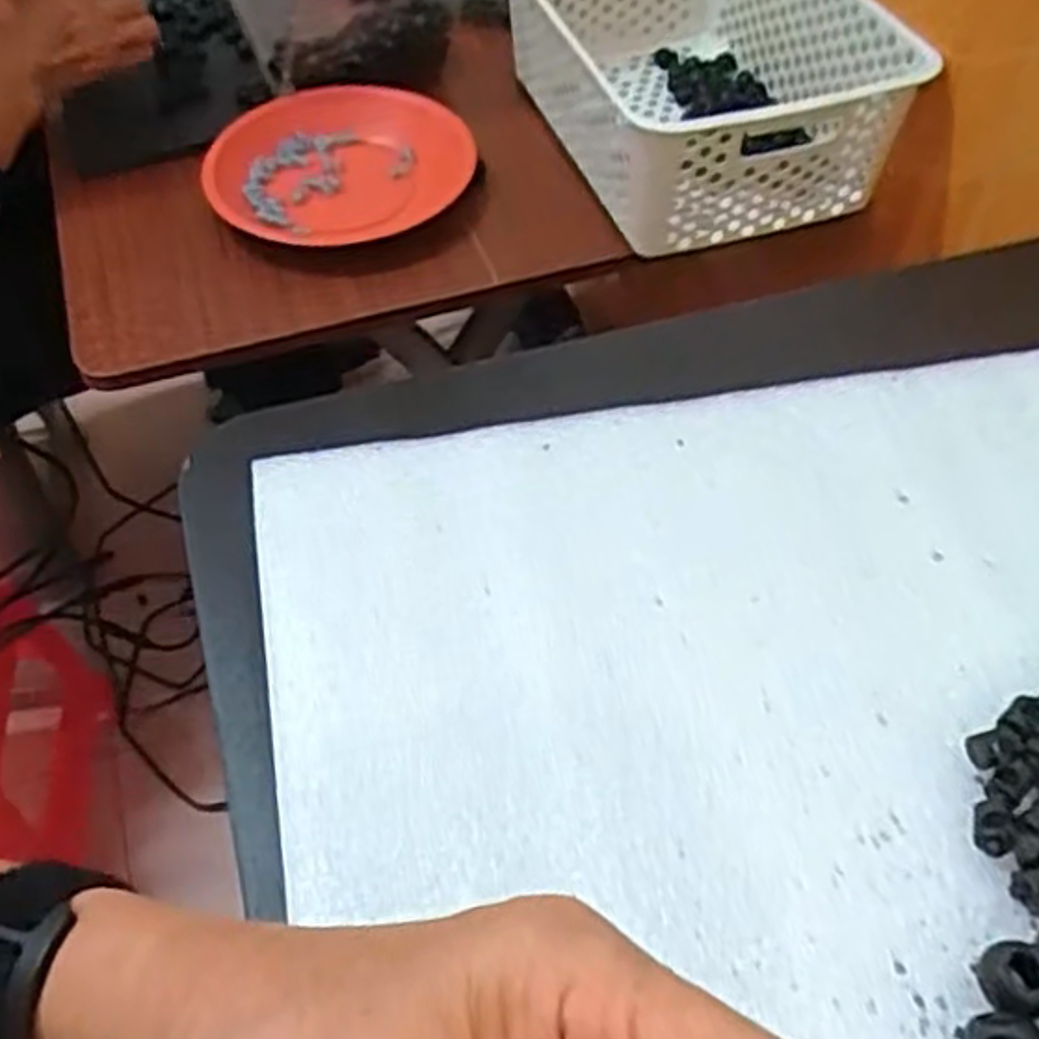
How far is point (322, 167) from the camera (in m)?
0.798
